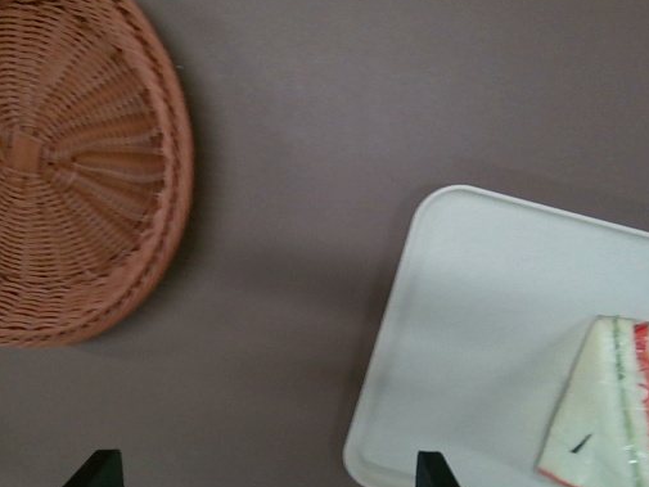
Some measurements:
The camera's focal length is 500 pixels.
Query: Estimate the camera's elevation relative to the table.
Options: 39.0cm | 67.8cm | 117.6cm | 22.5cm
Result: 39.0cm
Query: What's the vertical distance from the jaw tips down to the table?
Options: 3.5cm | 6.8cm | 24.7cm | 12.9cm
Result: 24.7cm
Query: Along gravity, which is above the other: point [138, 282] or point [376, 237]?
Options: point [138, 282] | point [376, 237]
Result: point [138, 282]
